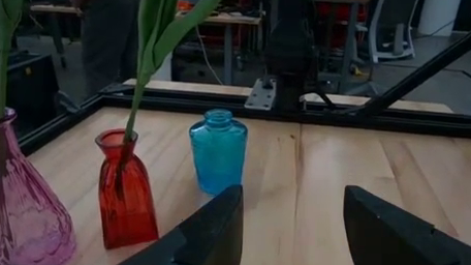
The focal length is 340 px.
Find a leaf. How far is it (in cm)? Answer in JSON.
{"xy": [177, 29], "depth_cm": 22.7}
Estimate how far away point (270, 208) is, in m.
0.398
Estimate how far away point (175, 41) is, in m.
0.232
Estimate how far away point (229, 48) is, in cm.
286.4
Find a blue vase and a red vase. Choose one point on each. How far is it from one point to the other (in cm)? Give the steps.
Blue vase: pixel (218, 135), depth ≈ 39.0 cm
Red vase: pixel (124, 187), depth ≈ 31.5 cm
Gap across the image ≈ 9.4 cm
Depth gap = 39.0 − 31.5 = 7.5 cm
Straight-line distance = √(gap across the image² + depth gap²) = √(9.4² + 7.5²) = 12.0 cm
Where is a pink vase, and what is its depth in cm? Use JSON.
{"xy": [28, 224], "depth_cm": 28.6}
